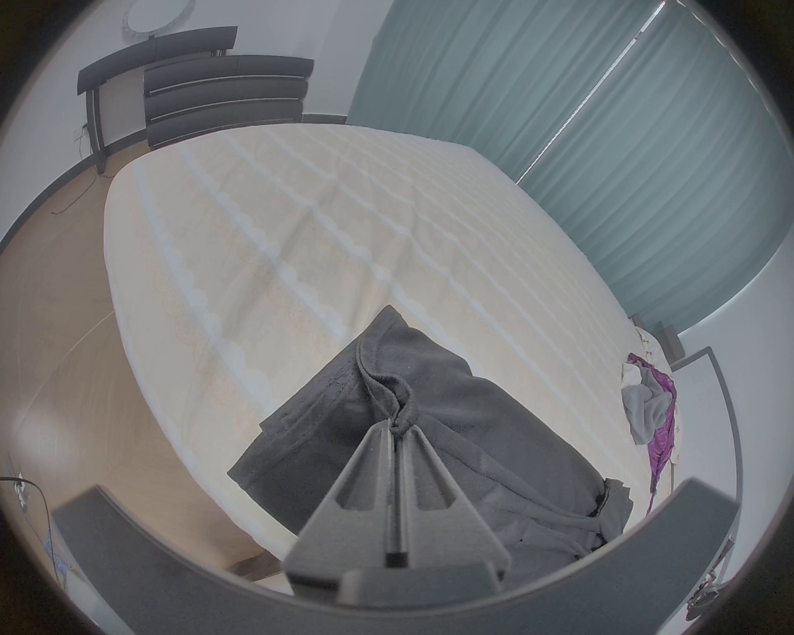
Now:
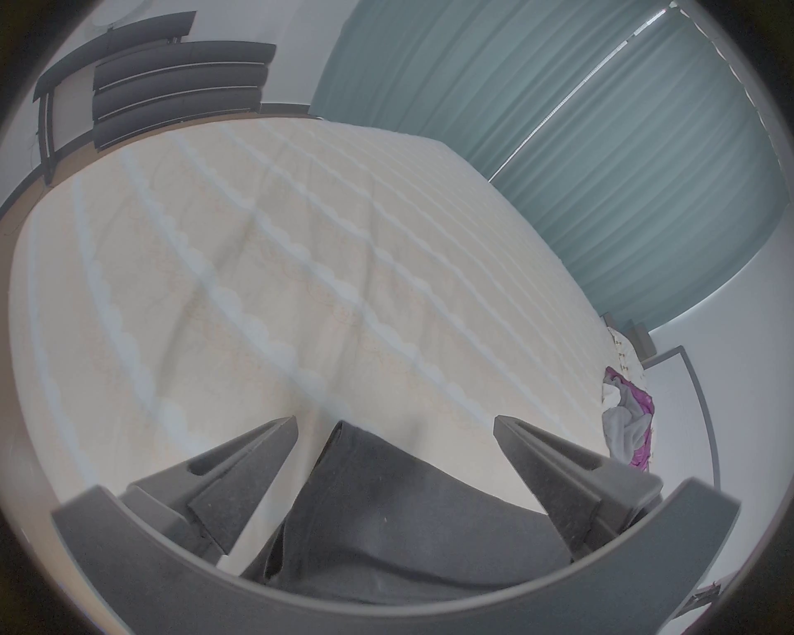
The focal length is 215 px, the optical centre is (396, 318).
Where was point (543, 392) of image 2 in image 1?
[556, 337]
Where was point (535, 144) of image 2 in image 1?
[558, 146]
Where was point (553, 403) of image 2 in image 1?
[567, 350]
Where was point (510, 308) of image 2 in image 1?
[525, 271]
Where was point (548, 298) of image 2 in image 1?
[566, 277]
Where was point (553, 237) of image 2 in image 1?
[580, 236]
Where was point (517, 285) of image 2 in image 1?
[534, 258]
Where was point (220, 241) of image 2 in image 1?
[317, 193]
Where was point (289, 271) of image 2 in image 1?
[364, 215]
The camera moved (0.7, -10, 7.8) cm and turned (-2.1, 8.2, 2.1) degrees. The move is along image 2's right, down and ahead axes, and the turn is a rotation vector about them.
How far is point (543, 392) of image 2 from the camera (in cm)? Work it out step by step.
In image 1: (556, 337)
Lens distortion: too large to triangulate
Depth ≈ 27.4 cm
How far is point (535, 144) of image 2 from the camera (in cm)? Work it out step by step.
In image 1: (558, 146)
Lens distortion: too large to triangulate
Depth ≈ 89.3 cm
